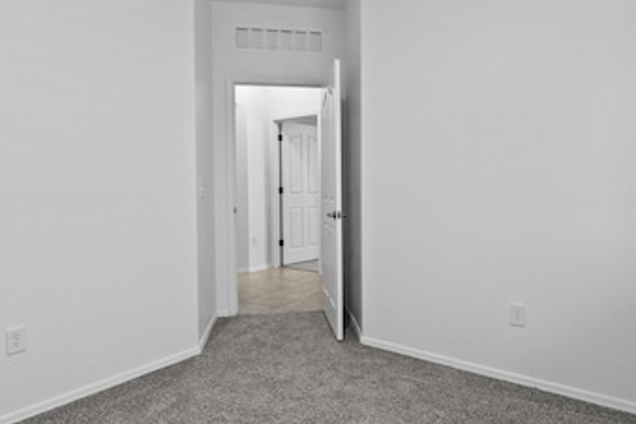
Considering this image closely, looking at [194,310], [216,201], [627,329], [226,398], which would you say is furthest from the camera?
[216,201]

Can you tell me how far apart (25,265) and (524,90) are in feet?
9.03

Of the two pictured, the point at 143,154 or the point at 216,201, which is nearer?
the point at 143,154

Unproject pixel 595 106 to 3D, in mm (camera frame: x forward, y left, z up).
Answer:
(2240, -1414, 543)

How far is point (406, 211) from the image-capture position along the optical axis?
3.11 metres

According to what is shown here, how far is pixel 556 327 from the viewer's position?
2476 mm

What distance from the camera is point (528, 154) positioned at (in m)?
2.51

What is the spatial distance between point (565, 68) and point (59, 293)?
2.92 meters

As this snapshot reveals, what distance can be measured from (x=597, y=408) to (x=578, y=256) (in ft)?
2.46

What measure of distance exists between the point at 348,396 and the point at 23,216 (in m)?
1.88

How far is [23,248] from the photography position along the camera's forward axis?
251cm

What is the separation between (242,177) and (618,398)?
4.74 meters

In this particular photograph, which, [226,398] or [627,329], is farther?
[226,398]

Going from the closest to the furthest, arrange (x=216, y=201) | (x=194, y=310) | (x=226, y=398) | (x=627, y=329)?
(x=627, y=329)
(x=226, y=398)
(x=194, y=310)
(x=216, y=201)

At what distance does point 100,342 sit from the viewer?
2855mm

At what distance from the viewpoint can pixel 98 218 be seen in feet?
9.24

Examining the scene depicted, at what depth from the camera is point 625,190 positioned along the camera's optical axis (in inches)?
85.7

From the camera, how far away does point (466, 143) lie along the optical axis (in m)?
2.76

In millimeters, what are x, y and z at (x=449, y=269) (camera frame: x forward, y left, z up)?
(2912, -834, -345)

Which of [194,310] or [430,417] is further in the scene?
[194,310]

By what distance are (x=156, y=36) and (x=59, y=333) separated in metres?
1.80

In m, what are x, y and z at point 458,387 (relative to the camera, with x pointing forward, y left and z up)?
(2.63, -0.79, -0.96)

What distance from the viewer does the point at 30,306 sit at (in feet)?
8.40
